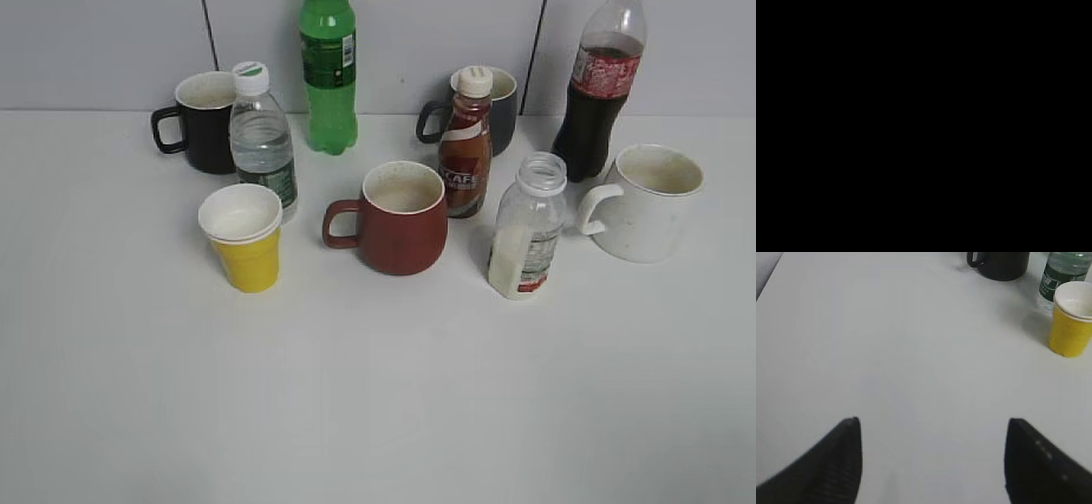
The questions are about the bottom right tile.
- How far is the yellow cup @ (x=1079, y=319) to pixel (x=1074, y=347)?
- 5.2 cm.
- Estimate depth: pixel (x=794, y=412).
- 40.8 cm.
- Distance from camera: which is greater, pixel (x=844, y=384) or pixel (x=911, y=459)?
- Pixel (x=844, y=384).
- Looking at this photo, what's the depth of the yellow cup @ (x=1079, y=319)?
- 40.6 cm.
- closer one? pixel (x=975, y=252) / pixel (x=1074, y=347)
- Pixel (x=1074, y=347).
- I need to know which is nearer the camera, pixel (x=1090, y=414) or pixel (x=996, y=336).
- Pixel (x=1090, y=414).
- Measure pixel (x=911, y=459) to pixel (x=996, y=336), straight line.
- 22.2 cm.
